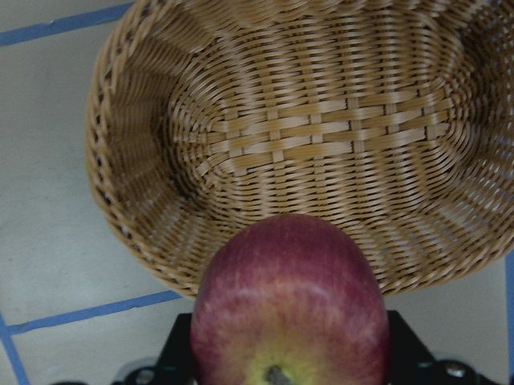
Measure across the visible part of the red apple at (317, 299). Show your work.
True size ≈ 6.5 cm
Edge pixels: (197, 299), (382, 299)
Apparent size = 382 − 197 = 185 px
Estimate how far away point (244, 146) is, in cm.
29.7
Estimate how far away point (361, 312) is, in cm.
12.1
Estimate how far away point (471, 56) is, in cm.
30.0
